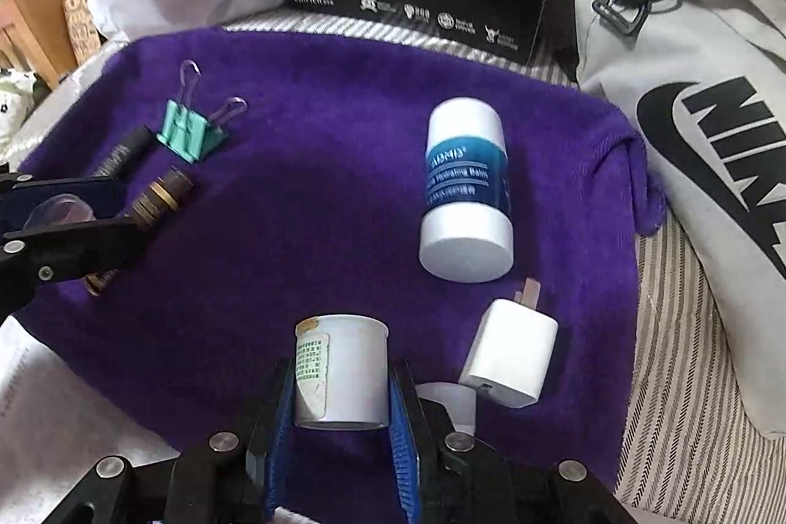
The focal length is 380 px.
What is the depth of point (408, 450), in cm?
8.0
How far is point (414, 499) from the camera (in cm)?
6.8
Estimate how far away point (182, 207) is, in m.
0.18
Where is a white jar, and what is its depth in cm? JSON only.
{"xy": [341, 376], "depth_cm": 10.2}
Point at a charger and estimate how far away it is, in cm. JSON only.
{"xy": [509, 361], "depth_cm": 10.9}
